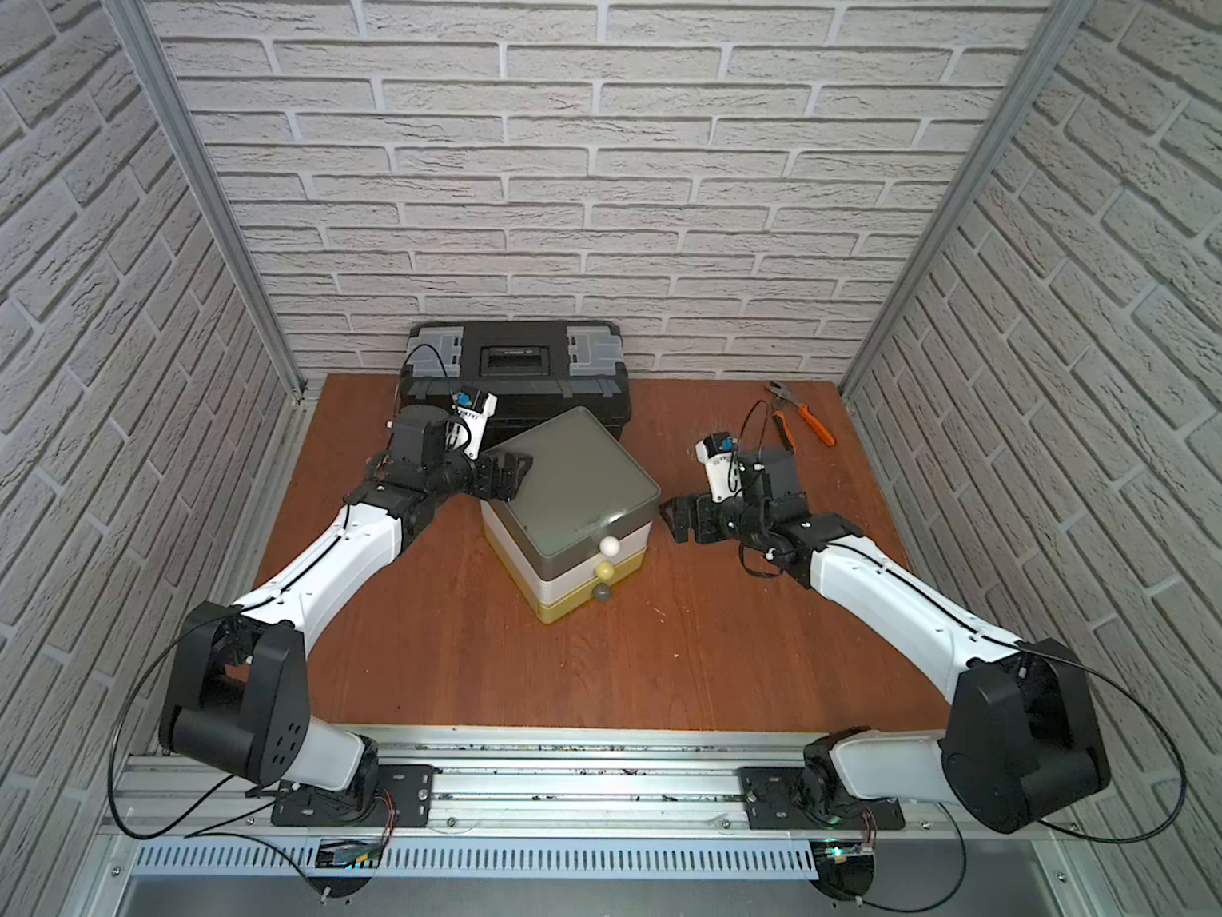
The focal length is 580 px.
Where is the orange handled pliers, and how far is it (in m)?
(779, 408), 1.197 m
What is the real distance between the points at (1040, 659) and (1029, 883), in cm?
53.6
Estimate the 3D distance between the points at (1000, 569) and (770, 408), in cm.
47.9
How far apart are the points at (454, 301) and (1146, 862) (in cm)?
122.1
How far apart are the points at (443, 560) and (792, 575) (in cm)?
56.0
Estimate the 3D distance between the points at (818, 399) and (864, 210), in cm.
39.6
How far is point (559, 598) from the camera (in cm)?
85.6
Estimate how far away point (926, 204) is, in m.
0.956
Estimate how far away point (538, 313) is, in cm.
113.1
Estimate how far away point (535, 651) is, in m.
0.880
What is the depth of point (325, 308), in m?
1.124
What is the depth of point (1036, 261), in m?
0.793
